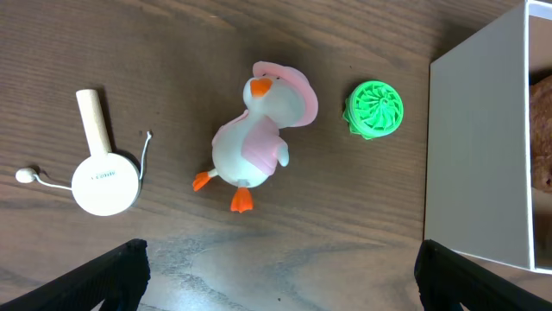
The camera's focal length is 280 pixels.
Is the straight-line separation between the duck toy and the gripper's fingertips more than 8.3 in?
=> no
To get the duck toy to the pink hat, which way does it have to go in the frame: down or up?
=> up
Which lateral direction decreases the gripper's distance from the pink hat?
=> left
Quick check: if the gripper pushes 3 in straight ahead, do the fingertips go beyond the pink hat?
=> no
